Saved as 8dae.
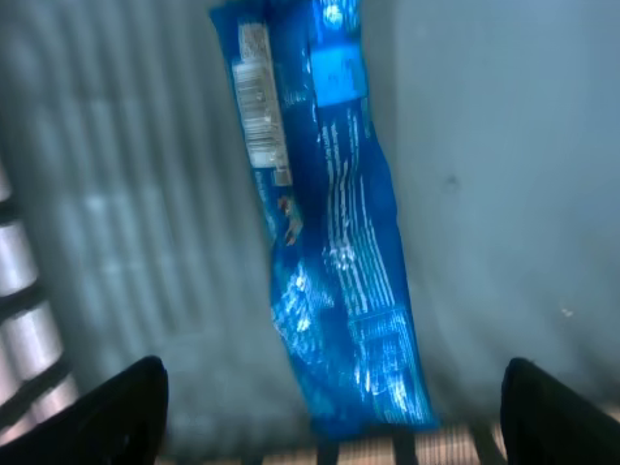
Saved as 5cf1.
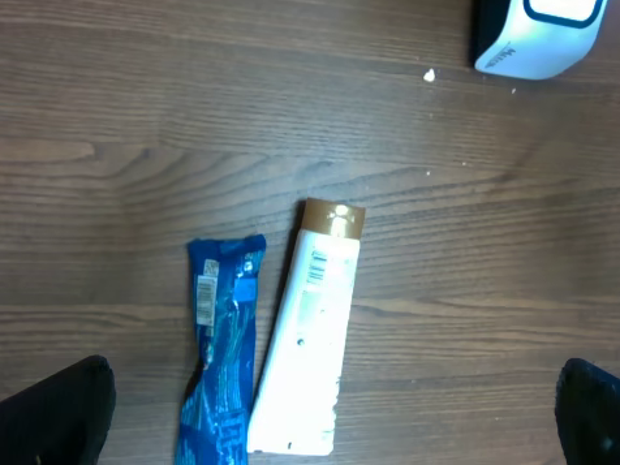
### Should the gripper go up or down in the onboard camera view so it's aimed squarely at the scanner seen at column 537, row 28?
up

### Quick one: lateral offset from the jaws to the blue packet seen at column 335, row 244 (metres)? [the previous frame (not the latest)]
0.003 to the right

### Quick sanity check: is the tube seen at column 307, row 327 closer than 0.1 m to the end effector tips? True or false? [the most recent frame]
false

